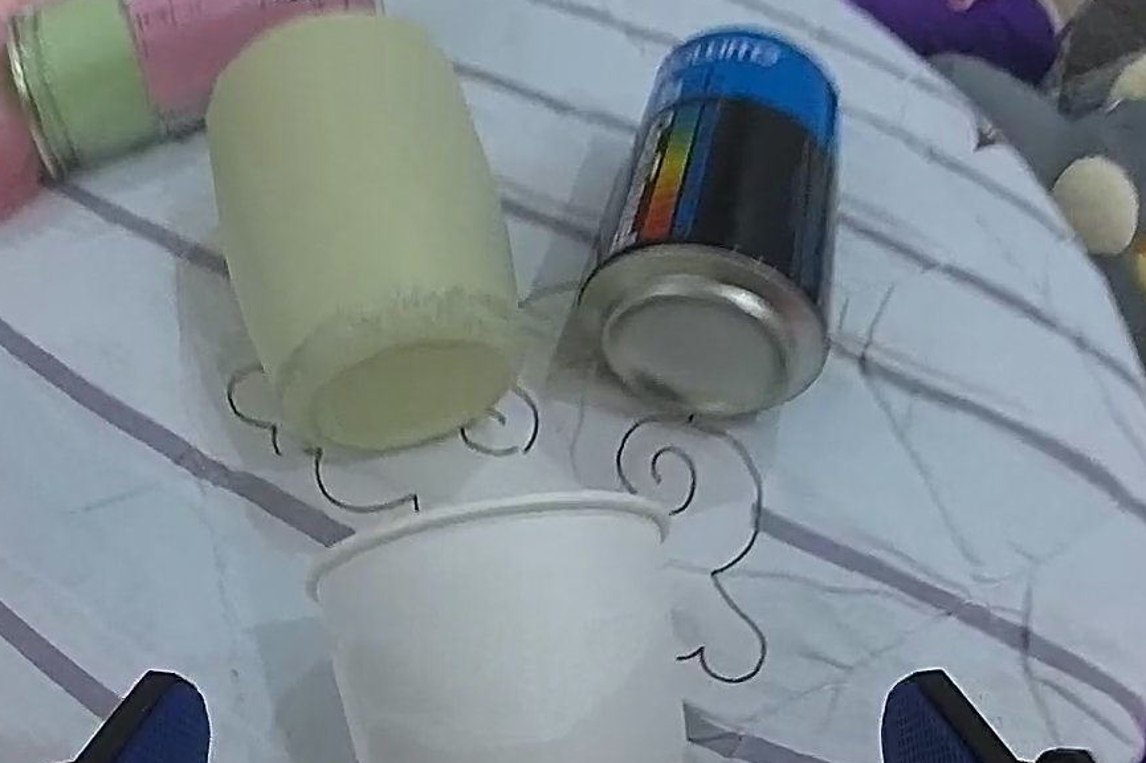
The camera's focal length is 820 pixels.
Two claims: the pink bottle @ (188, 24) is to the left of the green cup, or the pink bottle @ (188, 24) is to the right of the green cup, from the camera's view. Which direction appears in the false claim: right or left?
right

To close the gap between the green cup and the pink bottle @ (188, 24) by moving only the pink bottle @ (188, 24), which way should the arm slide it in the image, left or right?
right

